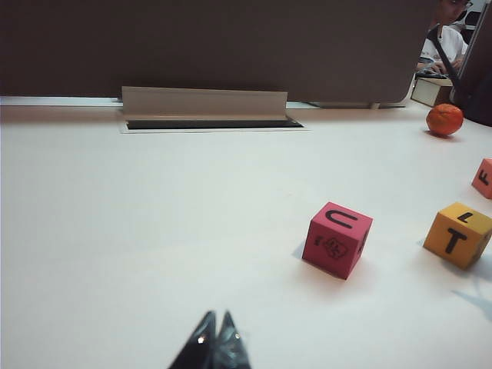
Query: from the fingertips, is the yellow block at pixel (x=460, y=232) under 30 inches away
Result: yes
Query: need to line the fingers up with the pink-red block at pixel (x=339, y=230), which way, left or right?
Result: right
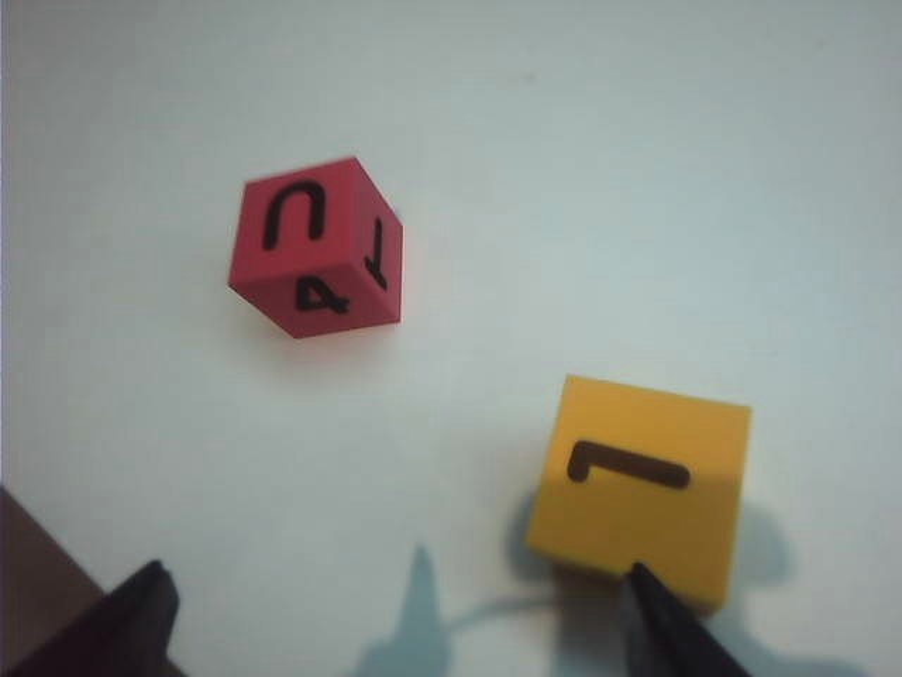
Query: from the fingertips, is the pink-red block at pixel (x=317, y=243) under 4 inches away
Result: no
Query: need to line the fingers up with the yellow block at pixel (x=646, y=492), which way, left or right?
Result: right
